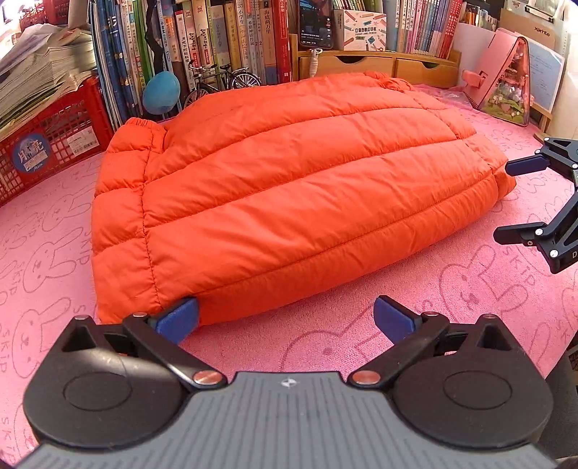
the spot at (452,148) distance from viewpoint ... 0.222 m
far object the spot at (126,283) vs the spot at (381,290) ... The spot at (381,290)
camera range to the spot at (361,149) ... 0.203 m
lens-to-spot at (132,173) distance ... 0.201 m
